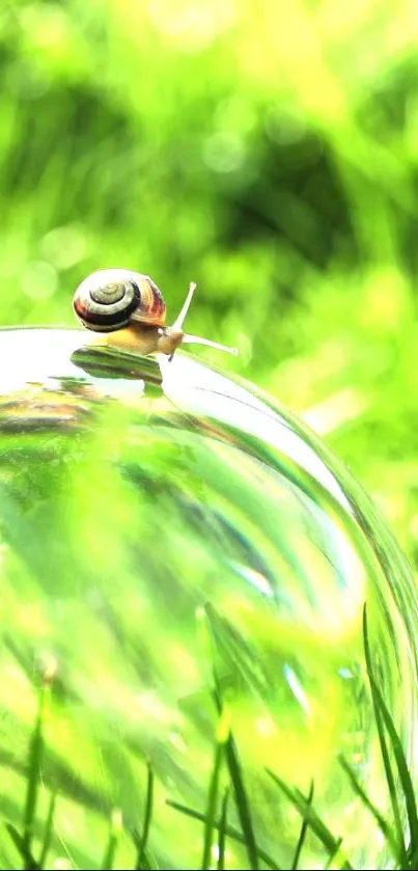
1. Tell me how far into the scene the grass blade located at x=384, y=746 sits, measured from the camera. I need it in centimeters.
The camera is 37.0 cm from the grass blade located at x=384, y=746.
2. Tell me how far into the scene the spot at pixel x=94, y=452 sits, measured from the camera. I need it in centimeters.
The camera is 36.8 cm from the spot at pixel x=94, y=452.
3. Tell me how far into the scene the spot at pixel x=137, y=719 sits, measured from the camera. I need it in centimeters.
The camera is 35.5 cm from the spot at pixel x=137, y=719.
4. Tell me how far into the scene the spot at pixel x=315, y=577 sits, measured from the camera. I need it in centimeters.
The camera is 37.0 cm from the spot at pixel x=315, y=577.
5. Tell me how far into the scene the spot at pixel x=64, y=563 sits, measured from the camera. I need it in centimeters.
The camera is 35.7 cm from the spot at pixel x=64, y=563.
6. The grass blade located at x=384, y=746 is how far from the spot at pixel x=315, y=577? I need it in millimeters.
Best guess: 38 mm.
